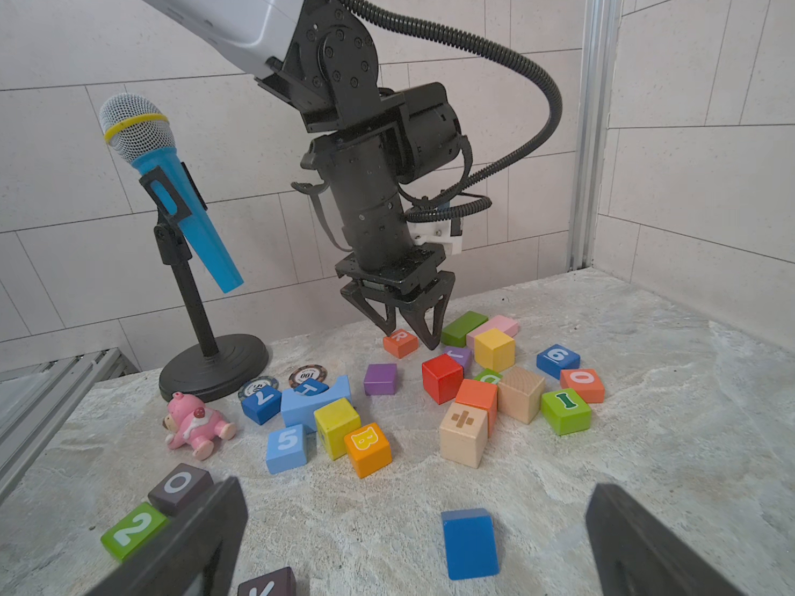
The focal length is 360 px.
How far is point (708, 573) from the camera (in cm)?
6.5
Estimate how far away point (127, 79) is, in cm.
42.4
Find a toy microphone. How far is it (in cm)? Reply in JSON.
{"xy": [137, 131], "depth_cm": 31.9}
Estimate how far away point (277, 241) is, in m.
0.528
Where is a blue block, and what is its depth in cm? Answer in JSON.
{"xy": [470, 550], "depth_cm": 22.0}
